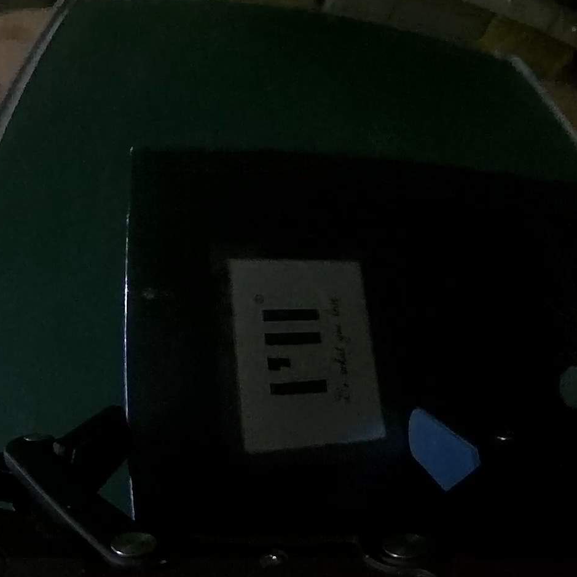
In this image, is the white barcode label narrower than 8 cm?
=> yep
Camera-to-white barcode label range? I need it in cm.
=> From the lens, the white barcode label is about 14.3 cm away.
